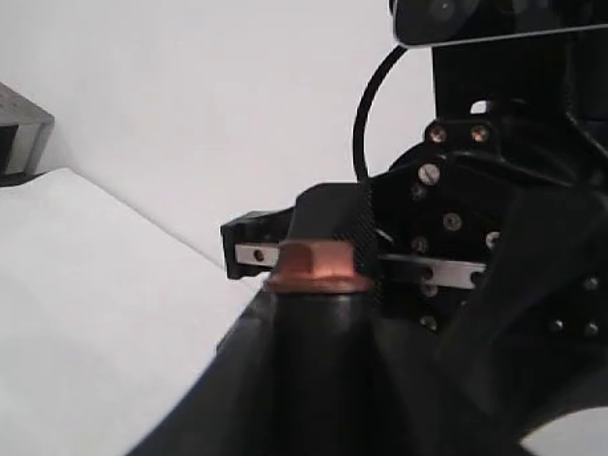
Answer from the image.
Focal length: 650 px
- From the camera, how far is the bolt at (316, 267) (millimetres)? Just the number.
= 111
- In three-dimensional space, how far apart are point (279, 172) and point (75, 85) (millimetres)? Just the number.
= 276
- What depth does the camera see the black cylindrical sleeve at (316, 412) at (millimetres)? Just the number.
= 104
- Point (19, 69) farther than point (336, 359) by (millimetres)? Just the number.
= 702
